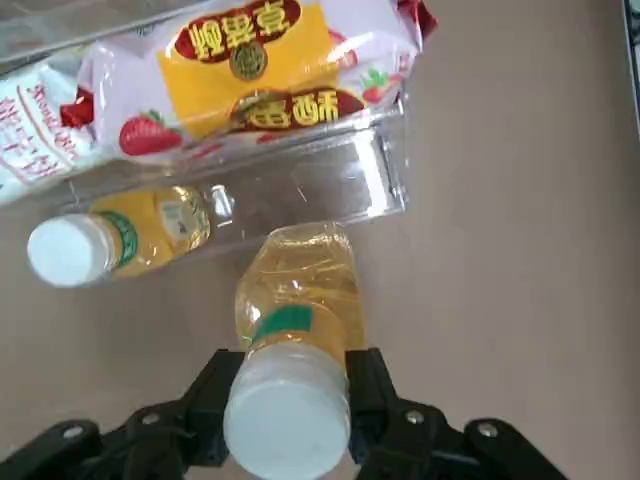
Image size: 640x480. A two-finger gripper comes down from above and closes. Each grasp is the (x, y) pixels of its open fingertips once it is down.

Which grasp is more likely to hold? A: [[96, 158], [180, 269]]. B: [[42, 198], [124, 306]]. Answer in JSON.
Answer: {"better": "B", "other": "misses"}

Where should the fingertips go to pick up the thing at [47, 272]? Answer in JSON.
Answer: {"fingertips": [[85, 193], [121, 290]]}

